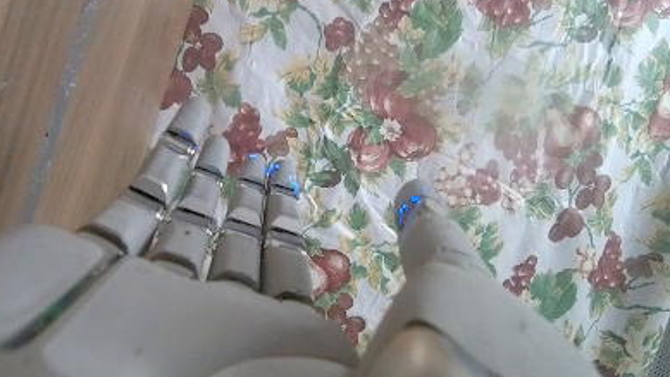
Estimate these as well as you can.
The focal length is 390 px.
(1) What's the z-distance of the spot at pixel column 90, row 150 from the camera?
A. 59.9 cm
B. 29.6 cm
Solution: B.
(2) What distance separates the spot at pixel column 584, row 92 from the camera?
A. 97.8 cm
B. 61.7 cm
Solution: B.
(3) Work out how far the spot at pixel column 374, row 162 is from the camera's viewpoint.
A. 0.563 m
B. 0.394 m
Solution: A.
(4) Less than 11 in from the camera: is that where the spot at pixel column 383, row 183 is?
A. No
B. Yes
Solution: A.
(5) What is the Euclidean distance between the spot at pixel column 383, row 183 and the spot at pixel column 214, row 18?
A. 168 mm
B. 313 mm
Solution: B.
